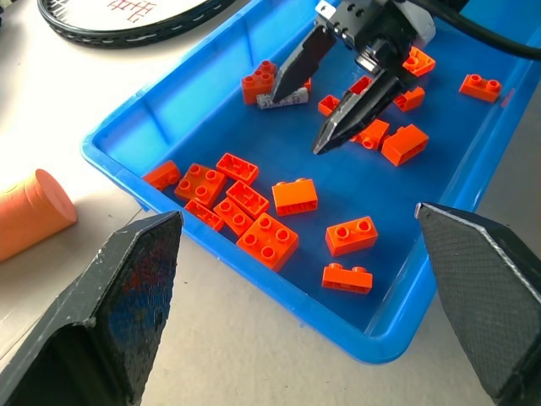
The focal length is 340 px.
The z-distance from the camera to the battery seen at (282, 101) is 28.7 centimeters.
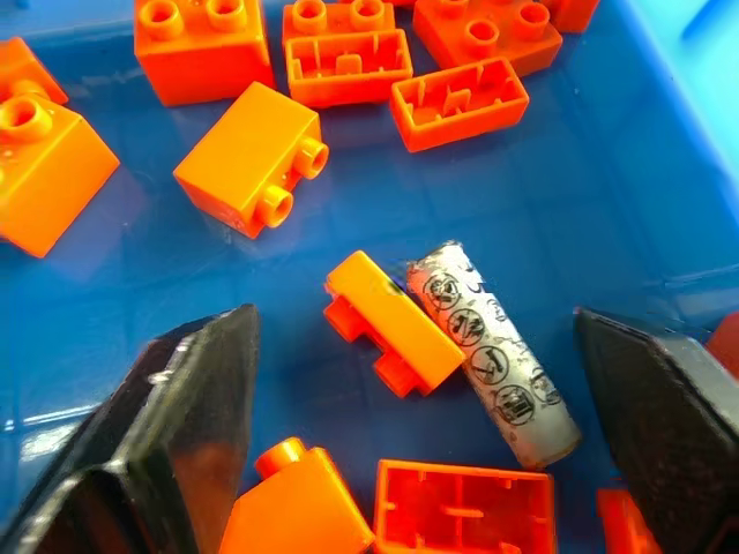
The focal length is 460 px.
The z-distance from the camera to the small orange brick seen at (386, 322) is 9.2 centimeters.
